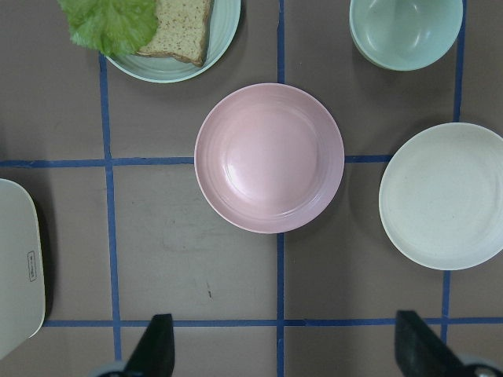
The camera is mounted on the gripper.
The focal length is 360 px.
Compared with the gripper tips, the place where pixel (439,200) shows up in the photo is higher.
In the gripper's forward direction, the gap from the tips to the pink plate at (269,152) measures 360 millimeters.
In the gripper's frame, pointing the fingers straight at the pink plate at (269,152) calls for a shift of 10 millimeters to the right and 72 millimeters up.
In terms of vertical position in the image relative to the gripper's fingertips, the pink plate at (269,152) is further up.
